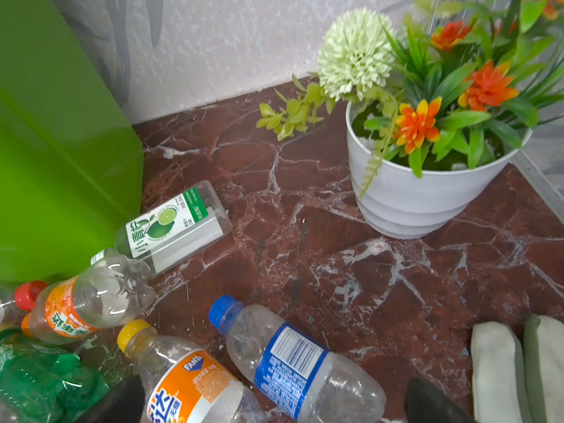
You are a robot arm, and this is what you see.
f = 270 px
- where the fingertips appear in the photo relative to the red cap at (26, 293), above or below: Below
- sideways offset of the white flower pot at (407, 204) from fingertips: 113 mm right
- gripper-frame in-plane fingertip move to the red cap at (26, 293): 265 mm left; 95 mm down
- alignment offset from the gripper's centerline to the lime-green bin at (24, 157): 205 mm left; 43 mm up
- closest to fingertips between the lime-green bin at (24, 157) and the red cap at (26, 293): The lime-green bin
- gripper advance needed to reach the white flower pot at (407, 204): 140 mm
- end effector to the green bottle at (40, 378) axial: 88 mm
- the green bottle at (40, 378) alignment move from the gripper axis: 189 mm left; 110 mm down
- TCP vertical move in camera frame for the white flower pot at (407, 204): Up
